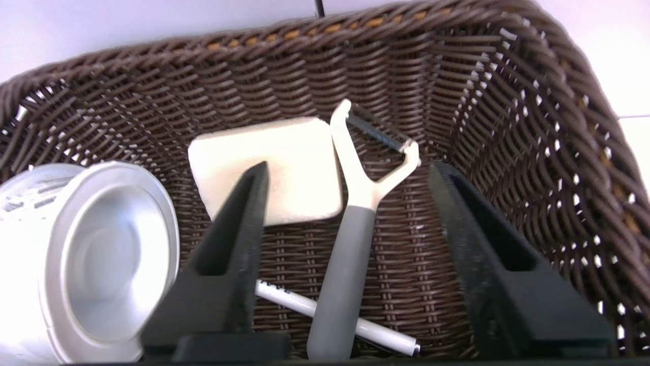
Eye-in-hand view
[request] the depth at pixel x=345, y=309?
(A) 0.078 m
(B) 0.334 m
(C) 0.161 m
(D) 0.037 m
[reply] (C) 0.161 m
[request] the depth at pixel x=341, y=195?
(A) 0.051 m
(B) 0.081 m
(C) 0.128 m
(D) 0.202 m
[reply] (D) 0.202 m
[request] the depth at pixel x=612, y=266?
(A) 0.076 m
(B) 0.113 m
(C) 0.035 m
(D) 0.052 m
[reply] (B) 0.113 m
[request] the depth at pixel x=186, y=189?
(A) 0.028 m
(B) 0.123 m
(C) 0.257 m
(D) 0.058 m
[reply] (C) 0.257 m
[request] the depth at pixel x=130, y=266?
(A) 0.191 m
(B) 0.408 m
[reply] (A) 0.191 m
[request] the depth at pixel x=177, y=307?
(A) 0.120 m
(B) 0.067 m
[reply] (B) 0.067 m
